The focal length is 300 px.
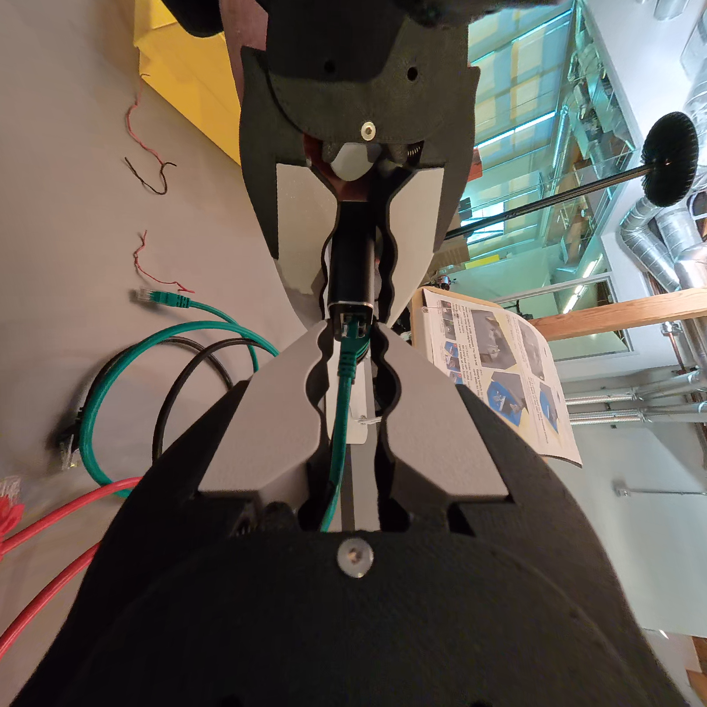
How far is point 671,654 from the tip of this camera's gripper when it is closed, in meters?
8.34

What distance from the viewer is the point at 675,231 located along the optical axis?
2.69 m

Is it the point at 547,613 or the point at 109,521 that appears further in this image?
the point at 109,521

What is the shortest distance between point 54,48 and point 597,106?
546.2 cm

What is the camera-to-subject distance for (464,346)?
20.96 inches

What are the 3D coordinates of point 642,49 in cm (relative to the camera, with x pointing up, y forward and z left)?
(264.8, 258.7, -252.3)

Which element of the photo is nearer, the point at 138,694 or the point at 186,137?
the point at 138,694

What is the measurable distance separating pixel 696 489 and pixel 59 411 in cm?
517.3

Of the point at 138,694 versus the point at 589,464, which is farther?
the point at 589,464

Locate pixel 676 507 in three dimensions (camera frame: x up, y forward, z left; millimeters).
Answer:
(-1694, 3269, -3557)

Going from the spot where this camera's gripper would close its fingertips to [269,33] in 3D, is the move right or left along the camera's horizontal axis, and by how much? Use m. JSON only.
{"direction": "left", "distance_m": 0.027}

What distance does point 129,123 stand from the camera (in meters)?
0.28

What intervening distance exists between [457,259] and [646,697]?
4418 millimetres

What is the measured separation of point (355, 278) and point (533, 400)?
52.2 centimetres

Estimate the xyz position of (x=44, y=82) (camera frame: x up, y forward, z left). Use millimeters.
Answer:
(204, 223, 233)

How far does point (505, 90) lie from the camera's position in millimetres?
4691

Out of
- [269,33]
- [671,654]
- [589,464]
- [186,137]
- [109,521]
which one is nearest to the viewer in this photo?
[269,33]

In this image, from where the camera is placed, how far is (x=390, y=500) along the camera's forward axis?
0.48 meters

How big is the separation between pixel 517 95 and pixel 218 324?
6675mm

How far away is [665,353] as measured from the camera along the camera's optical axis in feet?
10.16

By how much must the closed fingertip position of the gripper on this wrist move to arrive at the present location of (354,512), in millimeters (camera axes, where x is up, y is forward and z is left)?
(-296, 374, -1)

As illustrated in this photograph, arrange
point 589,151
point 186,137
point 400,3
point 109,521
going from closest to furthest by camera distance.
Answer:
point 400,3 → point 109,521 → point 186,137 → point 589,151

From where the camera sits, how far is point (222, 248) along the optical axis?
0.36 m

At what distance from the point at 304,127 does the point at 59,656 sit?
147 mm

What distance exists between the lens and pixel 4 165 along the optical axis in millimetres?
196

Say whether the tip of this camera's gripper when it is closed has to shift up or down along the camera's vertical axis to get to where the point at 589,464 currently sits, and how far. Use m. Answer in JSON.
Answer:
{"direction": "down", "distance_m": 1.377}

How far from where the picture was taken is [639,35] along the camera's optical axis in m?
2.63
